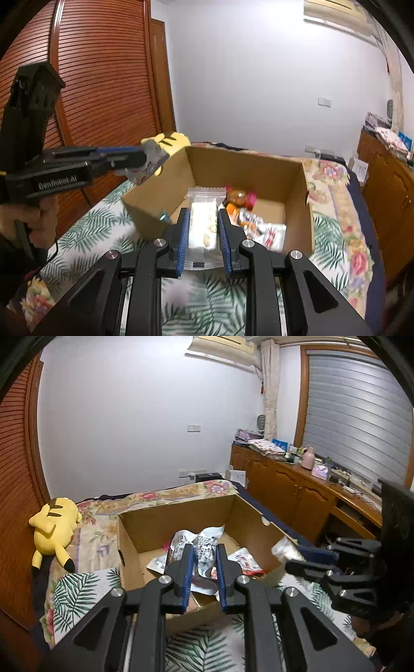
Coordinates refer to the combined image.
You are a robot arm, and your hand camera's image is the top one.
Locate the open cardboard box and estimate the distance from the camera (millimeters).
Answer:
(298, 165), 315 millimeters

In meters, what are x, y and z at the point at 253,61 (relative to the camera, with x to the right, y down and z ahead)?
(0.561, -1.227, 1.405)

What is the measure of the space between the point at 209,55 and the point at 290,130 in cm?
133.1

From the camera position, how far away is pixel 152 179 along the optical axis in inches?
12.75

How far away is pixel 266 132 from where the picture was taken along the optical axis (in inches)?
70.93

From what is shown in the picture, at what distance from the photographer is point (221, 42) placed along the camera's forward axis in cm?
140.1

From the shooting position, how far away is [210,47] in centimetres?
148.6

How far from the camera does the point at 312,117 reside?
144.1 cm

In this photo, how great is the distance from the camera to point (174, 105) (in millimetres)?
2130

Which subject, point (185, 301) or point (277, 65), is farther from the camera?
point (277, 65)

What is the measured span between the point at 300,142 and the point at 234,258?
202.2 cm

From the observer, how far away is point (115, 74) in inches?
27.90

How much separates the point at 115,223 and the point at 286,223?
1.367ft

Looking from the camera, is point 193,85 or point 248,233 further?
point 193,85

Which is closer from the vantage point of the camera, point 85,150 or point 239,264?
point 239,264

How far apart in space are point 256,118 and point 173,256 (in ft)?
6.35

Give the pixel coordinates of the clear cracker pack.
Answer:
(204, 220)

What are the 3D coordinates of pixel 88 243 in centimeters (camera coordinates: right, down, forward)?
(-28.2, 17.9, 29.1)

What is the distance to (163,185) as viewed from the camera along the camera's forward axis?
354 millimetres
